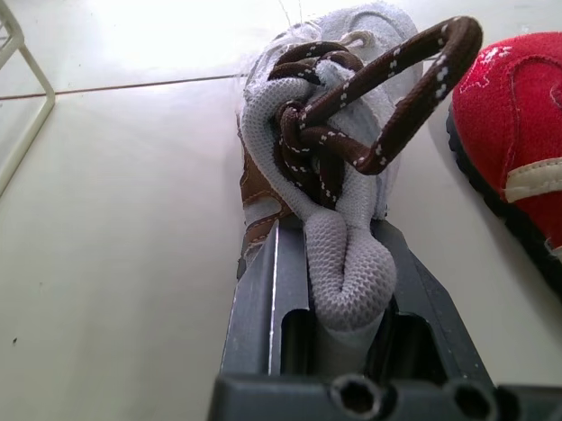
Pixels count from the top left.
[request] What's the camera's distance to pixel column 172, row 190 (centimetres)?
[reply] 14.9 cm
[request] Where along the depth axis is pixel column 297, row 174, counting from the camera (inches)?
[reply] 3.0 in
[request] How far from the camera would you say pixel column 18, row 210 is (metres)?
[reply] 0.148 m
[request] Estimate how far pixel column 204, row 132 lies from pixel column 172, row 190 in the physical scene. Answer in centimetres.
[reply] 3.6 cm
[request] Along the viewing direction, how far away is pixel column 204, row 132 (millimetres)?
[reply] 168 mm
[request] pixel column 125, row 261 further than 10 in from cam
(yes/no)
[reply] no
